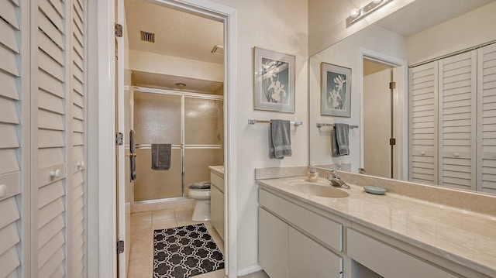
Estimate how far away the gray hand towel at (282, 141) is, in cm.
170.4
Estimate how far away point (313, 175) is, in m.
1.632
